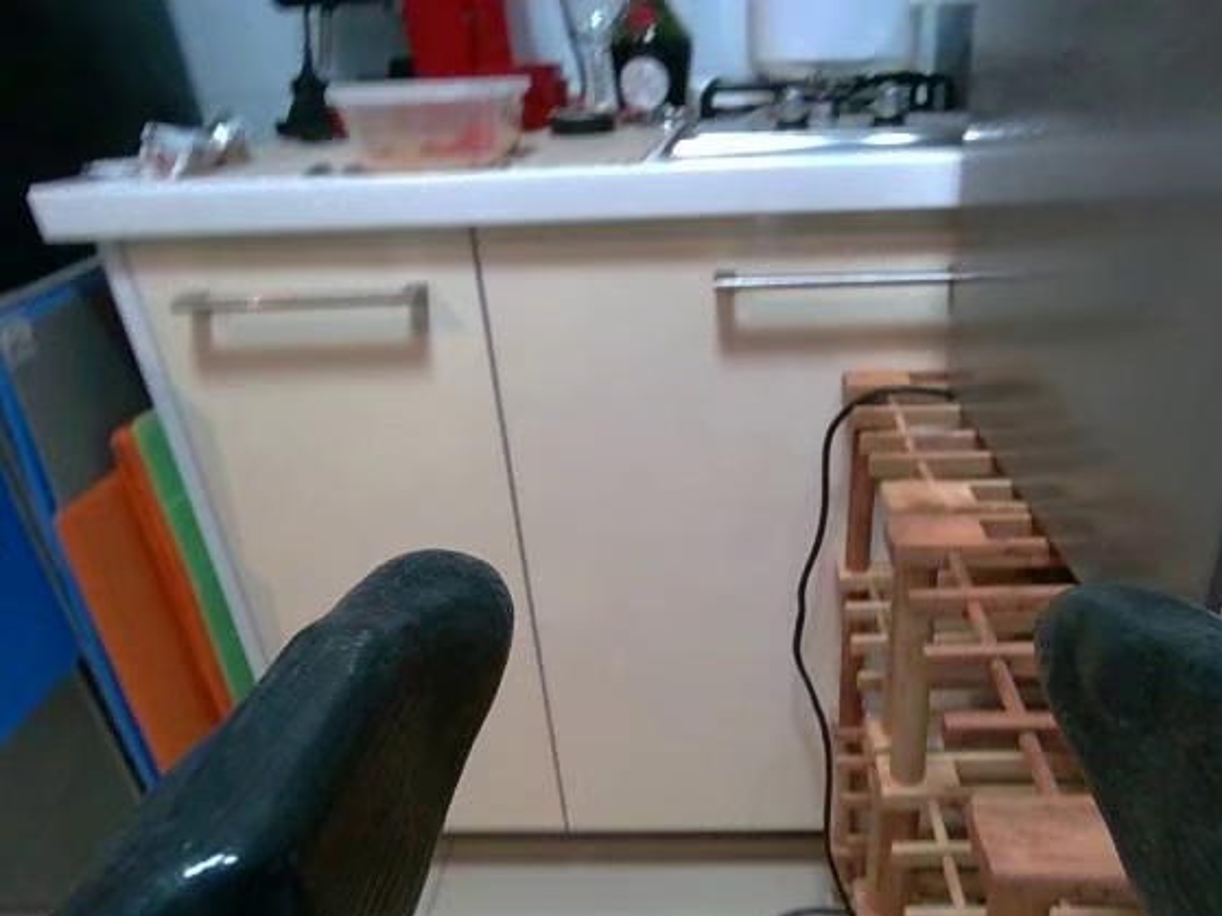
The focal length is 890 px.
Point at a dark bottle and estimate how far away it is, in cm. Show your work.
Pixel: (652, 49)
Edges: (613, 57), (691, 57)
Apparent size = 691 − 613 = 78 px
Real size ≈ 9.1 cm
Distance from the camera = focal length × real size / apparent size = 890 × 9.1 / 78 = 103.8 cm
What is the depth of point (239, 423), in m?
0.766
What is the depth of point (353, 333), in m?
0.723
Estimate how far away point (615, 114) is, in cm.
99.0
